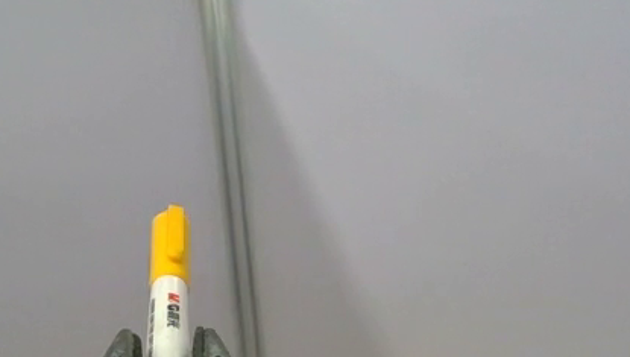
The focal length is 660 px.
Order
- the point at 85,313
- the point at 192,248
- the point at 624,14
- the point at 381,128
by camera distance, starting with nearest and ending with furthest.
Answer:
the point at 624,14, the point at 85,313, the point at 381,128, the point at 192,248

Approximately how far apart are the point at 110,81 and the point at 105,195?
0.505 ft

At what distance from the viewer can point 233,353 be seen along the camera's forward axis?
0.95 meters

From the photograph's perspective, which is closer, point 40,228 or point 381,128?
point 40,228

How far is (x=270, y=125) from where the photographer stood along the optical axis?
3.190 ft

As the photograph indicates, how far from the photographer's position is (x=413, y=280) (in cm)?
83.4

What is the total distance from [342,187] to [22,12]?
1.512ft

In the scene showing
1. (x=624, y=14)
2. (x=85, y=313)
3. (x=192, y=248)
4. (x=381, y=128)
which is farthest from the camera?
(x=192, y=248)

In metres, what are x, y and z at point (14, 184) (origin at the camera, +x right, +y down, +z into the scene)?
(-0.348, 0.004, 0.720)

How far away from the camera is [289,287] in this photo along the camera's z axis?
0.95 meters

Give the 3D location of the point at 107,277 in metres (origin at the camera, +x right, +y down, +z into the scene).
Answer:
(-0.264, 0.124, 0.800)

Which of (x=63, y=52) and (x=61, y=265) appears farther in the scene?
(x=63, y=52)

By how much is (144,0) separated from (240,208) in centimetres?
32.8

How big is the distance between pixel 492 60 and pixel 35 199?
0.54 meters

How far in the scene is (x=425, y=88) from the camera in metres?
0.83

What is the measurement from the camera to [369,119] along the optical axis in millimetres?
873

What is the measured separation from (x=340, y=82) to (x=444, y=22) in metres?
0.15

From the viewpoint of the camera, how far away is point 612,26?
715 mm

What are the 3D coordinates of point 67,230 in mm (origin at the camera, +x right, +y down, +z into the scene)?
(-302, 61, 766)

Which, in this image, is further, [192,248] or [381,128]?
[192,248]

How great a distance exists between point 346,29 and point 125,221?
38.0 centimetres

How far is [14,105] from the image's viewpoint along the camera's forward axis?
738 mm

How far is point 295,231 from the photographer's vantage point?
944 mm
